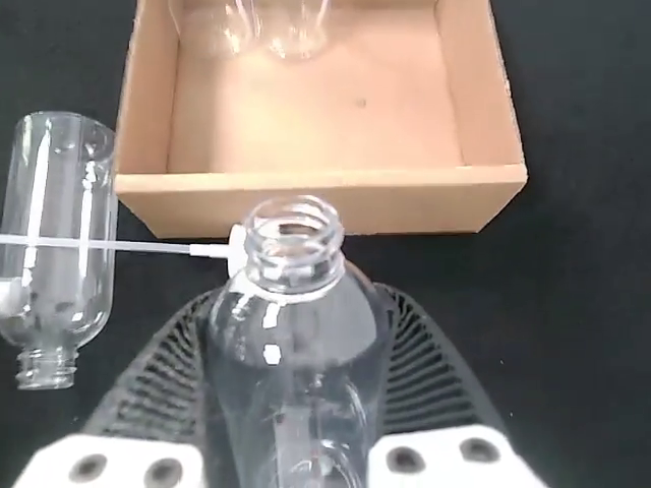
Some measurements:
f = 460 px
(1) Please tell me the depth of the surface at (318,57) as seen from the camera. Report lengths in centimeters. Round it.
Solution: It's about 26 cm away.
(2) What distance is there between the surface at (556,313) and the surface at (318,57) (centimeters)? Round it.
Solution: About 18 cm apart.
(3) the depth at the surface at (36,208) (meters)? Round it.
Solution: Looks like 0.19 m.
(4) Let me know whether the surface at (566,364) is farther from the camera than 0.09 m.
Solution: Yes
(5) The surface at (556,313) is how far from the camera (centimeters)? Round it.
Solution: I'd say 21 cm.
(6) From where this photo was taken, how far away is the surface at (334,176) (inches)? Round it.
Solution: Depth: 7 in.
